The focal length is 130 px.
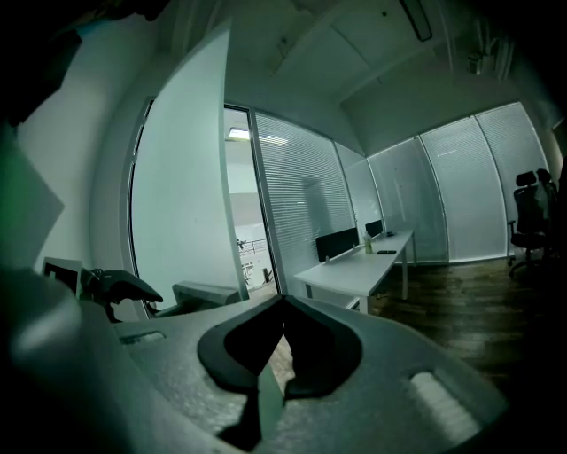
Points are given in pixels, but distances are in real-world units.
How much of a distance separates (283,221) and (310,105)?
5.653 feet

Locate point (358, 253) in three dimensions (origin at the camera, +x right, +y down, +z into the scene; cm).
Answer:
(73.4, 28.0, 121.8)

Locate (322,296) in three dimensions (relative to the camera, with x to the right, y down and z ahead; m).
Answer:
(0.356, 0.669, 1.135)

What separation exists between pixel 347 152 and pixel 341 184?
2.366 ft

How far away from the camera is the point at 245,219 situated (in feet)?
6.821

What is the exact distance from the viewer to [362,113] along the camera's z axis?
196.6 cm

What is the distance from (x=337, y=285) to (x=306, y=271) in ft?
1.239

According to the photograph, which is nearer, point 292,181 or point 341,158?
point 292,181

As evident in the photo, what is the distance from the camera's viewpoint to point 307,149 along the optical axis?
1.315 metres

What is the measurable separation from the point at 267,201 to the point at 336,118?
2128mm

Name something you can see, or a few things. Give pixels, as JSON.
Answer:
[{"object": "dark wooden floor", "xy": [461, 301]}]

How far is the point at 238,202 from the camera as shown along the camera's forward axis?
2.082 meters

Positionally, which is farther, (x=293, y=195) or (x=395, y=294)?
(x=395, y=294)

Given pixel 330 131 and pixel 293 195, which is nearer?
pixel 293 195

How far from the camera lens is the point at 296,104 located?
1309 mm

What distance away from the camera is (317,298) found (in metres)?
1.095

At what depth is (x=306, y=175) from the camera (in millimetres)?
1241

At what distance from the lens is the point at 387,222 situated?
85.11 inches
